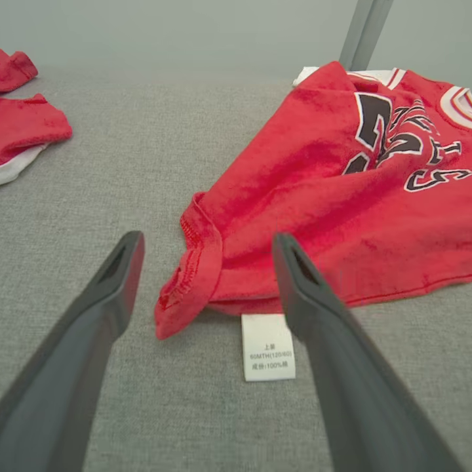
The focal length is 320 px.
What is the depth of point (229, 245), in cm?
17.8
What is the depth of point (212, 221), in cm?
20.2
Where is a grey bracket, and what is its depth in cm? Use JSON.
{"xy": [369, 33], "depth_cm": 66.9}
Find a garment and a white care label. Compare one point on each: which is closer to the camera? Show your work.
Garment: pixel (421, 194), depth: about 24.1 cm
White care label: pixel (267, 336), depth: about 16.3 cm
Compare the depths: 16.3 < 24.1
Answer: white care label
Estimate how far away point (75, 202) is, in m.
0.22
